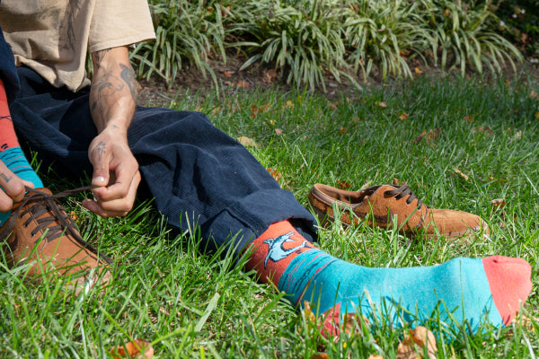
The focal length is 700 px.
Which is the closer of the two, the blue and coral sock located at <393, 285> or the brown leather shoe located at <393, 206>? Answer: blue and coral sock
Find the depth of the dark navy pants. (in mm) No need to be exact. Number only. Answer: 1021
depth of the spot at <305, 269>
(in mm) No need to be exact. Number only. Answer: 917
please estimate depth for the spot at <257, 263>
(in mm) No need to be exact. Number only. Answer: 955
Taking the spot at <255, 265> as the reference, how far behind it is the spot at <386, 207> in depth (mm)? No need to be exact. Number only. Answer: 163
